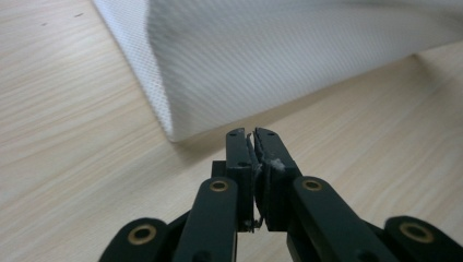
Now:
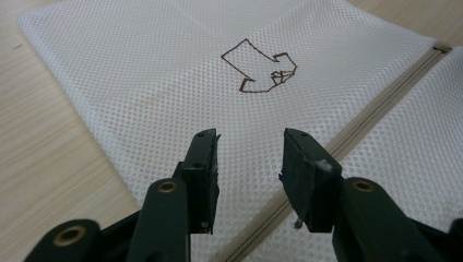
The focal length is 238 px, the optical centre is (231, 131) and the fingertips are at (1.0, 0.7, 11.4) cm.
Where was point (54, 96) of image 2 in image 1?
[114, 62]
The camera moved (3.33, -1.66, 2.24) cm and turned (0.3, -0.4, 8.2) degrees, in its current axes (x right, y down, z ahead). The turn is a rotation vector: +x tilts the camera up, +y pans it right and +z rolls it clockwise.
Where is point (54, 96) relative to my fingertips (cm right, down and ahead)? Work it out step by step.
Match in image 1: (114, 62)
Lens distortion: small
With the camera's turn undone = (114, 62) rotated by (-0.3, 0.4, -8.2) degrees = (108, 81)
Parallax in x = 108 - 54 = 54 px
Pixels from centre = 108 - 231 = -123 px
Depth = (focal length × move right - pixels from centre × move ahead) / parallax = (238 × 3.33 - (-123) × 2.24) / 54 = (792.54 - (-275.52)) / 54 = 1068.06 / 54 = 19.8 cm
Right of the camera ≈ -15.0 cm
Down from the camera ≈ -2.9 cm
From the fingertips = (right, down, depth) - fingertips = (-15.0, -2.9, 19.8) - (1.0, 0.7, 11.4) = (-16.0, -3.6, 8.4) cm
Is that point where the fingertips would close? no
